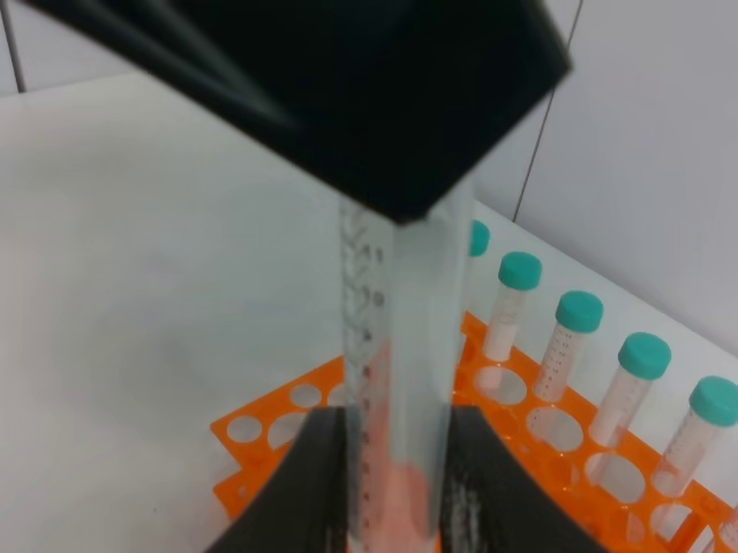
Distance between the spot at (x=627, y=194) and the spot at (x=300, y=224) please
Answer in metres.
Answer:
0.243 m
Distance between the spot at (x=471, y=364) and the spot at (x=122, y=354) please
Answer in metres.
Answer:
0.211 m
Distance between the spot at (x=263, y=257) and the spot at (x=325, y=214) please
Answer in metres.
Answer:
0.074 m
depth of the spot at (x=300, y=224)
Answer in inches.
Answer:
21.6 in
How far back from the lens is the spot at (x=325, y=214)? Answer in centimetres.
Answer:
56.3 cm
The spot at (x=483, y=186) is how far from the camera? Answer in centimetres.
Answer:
60.7 cm
